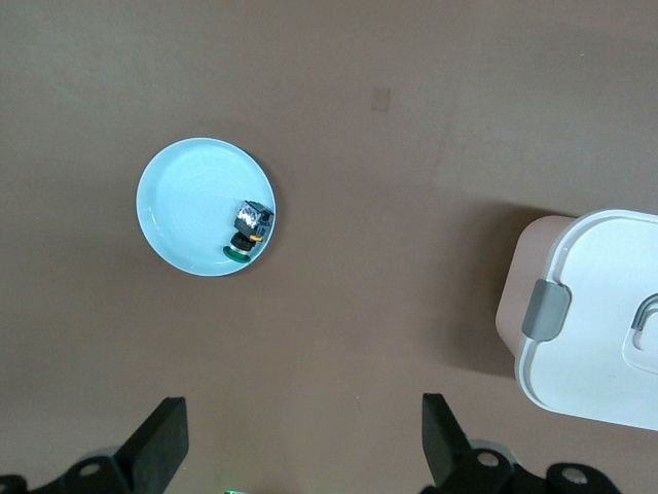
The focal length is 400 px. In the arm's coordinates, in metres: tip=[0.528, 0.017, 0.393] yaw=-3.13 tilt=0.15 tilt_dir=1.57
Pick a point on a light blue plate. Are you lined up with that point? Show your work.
Light blue plate: at (195, 184)
Going straight down, the gripper lands at: (324, 227)
Gap right in the picture ≈ -0.173 m
Gap up in the picture ≈ 0.063 m
Picture right, in the arm's axes = (cos(yaw), sin(yaw)) = (cos(-3.13), sin(-3.13)) = (-1.000, -0.012)
Picture up, in the arm's axes = (-sin(yaw), cos(yaw)) = (0.012, -1.000)
Move = gap right × picture right + gap up × picture up = -0.173 × (-1.000, -0.012) + 0.063 × (0.012, -1.000) = (0.174, -0.061) m
Target = tip + move = (0.528, 0.017) + (0.174, -0.061) = (0.702, -0.044) m
Length of the move = √(0.174² + (-0.061)²) = 0.184 m
Lined up (within 0.02 m)? 0.184 ≥ 0.02, so no
